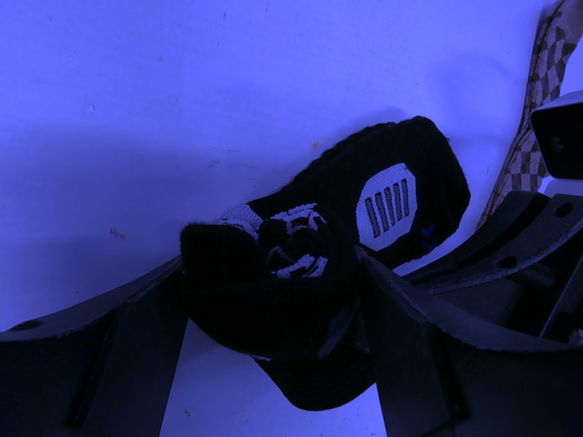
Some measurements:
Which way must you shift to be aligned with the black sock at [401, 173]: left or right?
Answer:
right
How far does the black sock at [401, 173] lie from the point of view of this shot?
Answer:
about 20.5 centimetres
